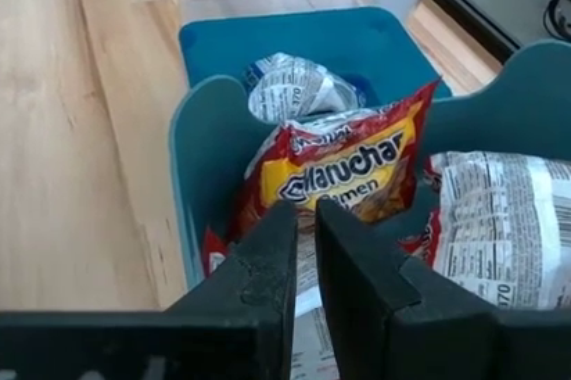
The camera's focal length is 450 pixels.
Q: How far left/right must the TCP travel to sit in line with the teal bin seen at (x=548, y=95)? Roughly is fine.
A: right by 175 mm
Q: Find: distance between gripper tips and the red packet seen at (x=333, y=169). Roughly is fine.
A: 139 mm
Q: Quick check: fingertips to the teal bin seen at (x=548, y=95), along the approach axis, how far? Roughly is fine.
A: 191 mm
